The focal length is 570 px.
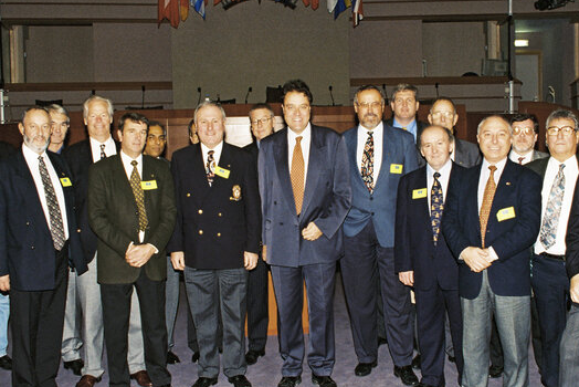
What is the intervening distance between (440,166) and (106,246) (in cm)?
187

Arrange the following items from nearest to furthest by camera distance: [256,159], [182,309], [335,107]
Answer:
[256,159] → [182,309] → [335,107]

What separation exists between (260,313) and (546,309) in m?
1.84

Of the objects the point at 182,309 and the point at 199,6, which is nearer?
the point at 182,309

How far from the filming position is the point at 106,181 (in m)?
3.09

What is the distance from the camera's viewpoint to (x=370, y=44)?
10.6 meters

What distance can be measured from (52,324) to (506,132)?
2.63 m

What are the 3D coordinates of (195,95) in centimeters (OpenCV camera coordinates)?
(-164, -170, 984)

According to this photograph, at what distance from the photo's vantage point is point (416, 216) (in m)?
3.12

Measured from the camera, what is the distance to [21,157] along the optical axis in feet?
10.3

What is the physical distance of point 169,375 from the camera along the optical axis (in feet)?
10.5

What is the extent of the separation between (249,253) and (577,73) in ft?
33.3

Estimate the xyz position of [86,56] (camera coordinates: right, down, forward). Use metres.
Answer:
(-4.19, -2.82, 11.71)

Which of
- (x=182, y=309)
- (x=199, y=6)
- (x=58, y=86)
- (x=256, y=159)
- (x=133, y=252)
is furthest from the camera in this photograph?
(x=58, y=86)

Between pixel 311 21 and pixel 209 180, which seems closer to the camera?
pixel 209 180

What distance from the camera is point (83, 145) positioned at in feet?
11.6

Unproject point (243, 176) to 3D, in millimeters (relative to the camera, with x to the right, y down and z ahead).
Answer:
(-267, -101, 3318)

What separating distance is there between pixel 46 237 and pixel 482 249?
227 cm

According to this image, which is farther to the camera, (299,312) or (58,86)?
(58,86)

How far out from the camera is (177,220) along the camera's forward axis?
3258mm

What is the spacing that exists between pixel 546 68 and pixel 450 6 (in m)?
3.31

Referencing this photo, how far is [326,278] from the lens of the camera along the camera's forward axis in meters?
3.33

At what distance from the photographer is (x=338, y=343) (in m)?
4.10
